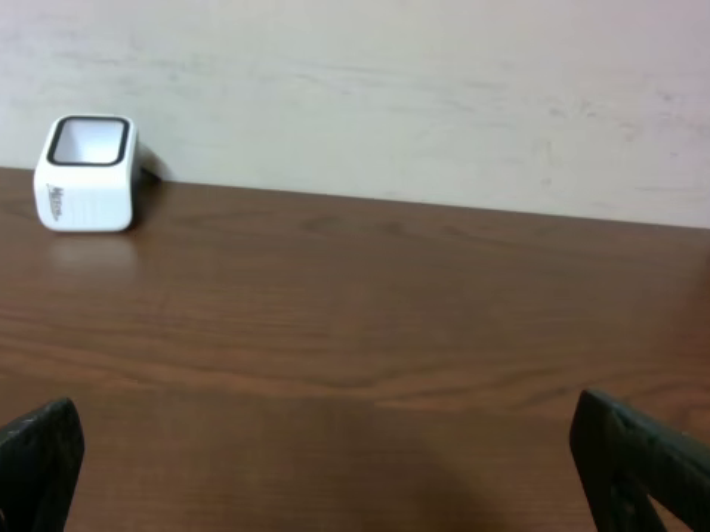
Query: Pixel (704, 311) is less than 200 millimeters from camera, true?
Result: No.
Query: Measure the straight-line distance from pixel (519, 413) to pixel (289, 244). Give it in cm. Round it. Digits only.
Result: 27
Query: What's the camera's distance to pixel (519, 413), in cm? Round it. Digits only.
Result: 33
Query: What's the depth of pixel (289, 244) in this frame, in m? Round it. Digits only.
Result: 0.49
